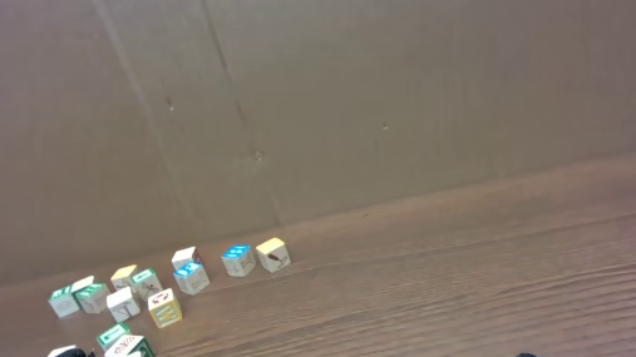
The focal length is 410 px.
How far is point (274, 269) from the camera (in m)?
0.527
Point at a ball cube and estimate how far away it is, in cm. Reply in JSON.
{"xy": [237, 257], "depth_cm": 52.7}
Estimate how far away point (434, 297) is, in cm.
39.4
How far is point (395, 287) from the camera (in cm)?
42.5
